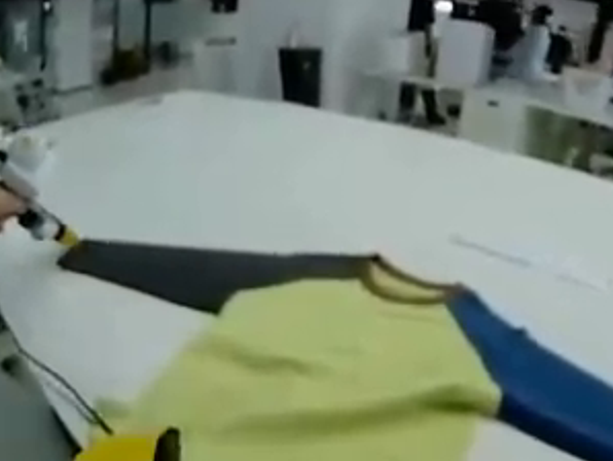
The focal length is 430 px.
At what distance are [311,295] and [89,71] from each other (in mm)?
6467

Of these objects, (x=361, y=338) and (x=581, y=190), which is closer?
(x=361, y=338)

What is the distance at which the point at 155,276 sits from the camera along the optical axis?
56.3cm

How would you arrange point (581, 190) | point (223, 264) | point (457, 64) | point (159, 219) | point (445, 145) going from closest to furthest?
point (223, 264), point (159, 219), point (581, 190), point (445, 145), point (457, 64)

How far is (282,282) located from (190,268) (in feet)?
0.444

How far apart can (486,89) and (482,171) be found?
5.499 ft

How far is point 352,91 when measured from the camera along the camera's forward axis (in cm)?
315.0

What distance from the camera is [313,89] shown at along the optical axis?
9.635 feet

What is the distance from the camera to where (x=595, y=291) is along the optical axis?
50.7cm

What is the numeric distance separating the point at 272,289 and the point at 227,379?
151mm

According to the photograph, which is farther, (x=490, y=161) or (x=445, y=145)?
(x=445, y=145)

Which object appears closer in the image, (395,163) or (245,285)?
(245,285)

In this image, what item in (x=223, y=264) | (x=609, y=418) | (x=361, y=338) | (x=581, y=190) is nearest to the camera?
(x=609, y=418)

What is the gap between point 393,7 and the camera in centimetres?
316.8

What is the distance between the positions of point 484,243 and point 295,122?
85.3cm

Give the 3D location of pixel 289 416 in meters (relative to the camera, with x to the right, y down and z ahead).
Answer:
(-0.021, 0.155, 0.347)

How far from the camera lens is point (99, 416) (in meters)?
0.349

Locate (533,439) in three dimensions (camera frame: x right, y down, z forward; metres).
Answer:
(0.188, 0.186, 0.311)

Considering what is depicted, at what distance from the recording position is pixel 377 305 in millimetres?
499

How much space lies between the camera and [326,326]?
0.467 metres

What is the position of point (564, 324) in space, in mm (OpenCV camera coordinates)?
(307, 116, 451)

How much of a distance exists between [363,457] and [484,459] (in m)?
0.101

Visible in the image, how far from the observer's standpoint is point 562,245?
630 millimetres
